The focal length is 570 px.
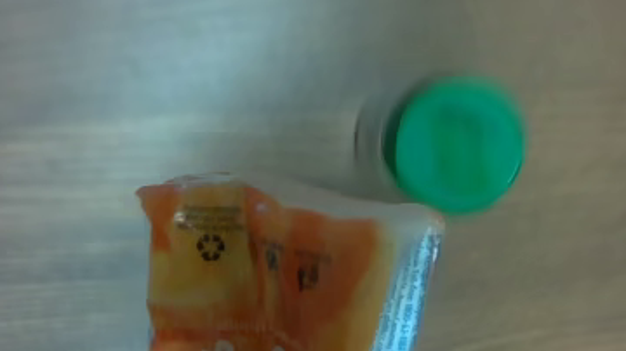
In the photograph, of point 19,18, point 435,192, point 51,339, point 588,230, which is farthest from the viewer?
point 588,230

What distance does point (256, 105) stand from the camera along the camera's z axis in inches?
13.01

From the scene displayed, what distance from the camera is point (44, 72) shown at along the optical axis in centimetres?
31.3

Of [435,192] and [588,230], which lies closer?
[435,192]

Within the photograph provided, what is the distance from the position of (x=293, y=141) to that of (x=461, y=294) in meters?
0.149

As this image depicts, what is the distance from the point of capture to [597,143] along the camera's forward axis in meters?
0.362

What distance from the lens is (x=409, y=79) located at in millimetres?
340

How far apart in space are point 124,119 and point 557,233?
11.01 inches

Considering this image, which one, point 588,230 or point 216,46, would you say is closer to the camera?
point 216,46

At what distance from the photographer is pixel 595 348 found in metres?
0.382

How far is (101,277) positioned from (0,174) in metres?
0.078

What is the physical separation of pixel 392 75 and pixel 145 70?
0.141 meters

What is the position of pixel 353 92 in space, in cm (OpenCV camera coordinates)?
(2.5, -4.8, 33.7)

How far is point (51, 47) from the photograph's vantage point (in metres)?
0.312

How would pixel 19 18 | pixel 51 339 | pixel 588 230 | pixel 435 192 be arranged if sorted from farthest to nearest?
pixel 588 230 > pixel 51 339 > pixel 19 18 > pixel 435 192

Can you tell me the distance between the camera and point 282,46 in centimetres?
32.8

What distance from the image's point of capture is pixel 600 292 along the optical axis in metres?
0.377

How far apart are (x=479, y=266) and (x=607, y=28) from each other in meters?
0.170

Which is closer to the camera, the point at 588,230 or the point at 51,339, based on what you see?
the point at 51,339

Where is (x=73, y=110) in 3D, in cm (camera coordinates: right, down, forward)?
(-13.0, -3.5, 31.7)

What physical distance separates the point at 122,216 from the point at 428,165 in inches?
7.01

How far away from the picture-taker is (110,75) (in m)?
0.318

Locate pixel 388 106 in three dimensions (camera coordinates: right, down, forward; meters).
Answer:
(0.046, -0.041, 0.341)
